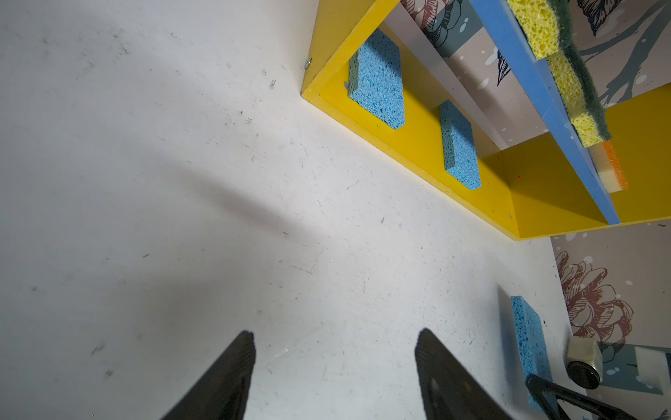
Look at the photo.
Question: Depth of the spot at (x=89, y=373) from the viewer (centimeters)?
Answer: It's roughly 10.2 cm from the lens.

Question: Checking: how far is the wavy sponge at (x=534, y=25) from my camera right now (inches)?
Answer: That's 6.8 in.

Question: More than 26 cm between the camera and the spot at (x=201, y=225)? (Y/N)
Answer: N

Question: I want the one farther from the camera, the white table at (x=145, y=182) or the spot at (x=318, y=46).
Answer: The more distant is the spot at (x=318, y=46).

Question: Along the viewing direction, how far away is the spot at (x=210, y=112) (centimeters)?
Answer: It's 16.4 cm away.

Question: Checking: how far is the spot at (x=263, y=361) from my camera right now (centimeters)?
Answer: Close to 14.4 cm.

